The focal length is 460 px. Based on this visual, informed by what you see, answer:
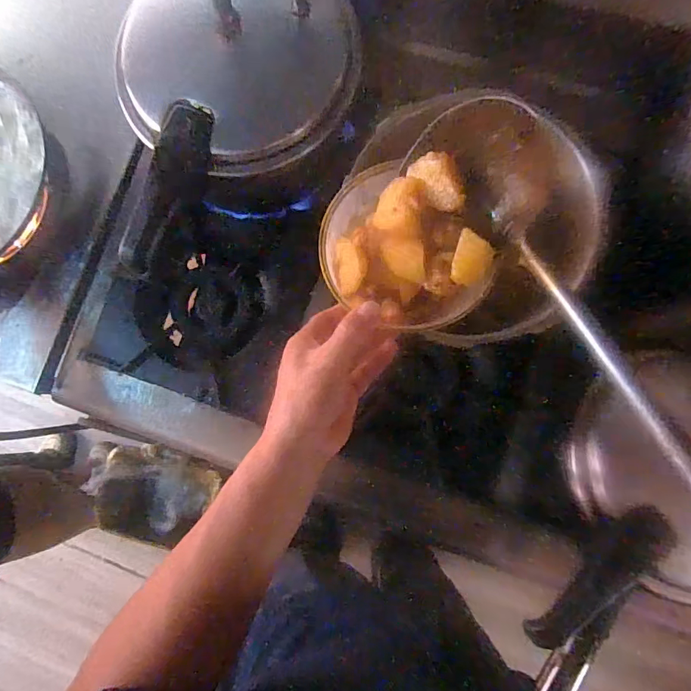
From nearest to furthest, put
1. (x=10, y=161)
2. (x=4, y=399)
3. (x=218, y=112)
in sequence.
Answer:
(x=218, y=112)
(x=10, y=161)
(x=4, y=399)

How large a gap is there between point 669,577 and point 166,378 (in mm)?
670

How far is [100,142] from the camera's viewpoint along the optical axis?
71.9 centimetres

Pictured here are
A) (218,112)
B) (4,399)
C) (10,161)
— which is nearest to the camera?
(218,112)

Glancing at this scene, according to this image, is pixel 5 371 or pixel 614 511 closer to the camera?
pixel 614 511

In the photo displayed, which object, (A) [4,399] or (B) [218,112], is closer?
(B) [218,112]

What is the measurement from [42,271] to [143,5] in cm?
40.9

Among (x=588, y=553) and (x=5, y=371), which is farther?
(x=5, y=371)

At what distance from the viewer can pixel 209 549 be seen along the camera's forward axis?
0.318 m

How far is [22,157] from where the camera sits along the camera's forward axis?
643 millimetres

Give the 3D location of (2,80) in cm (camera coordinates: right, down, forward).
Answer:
(-52.0, -39.7, 65.0)

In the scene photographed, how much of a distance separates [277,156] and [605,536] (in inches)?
22.39

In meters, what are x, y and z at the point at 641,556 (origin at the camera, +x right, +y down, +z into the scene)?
(0.313, 0.229, 0.520)

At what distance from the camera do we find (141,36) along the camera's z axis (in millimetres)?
511

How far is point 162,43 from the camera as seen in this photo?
1.675ft

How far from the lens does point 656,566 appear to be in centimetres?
51.5

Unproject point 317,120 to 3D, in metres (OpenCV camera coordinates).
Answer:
(-0.038, -0.260, 0.540)

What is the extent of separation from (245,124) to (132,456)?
855 mm

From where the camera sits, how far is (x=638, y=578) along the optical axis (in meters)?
0.516

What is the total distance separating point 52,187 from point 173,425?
426 mm

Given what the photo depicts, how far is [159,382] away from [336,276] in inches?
15.92

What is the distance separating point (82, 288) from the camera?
68.1 centimetres

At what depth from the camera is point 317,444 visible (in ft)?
1.150
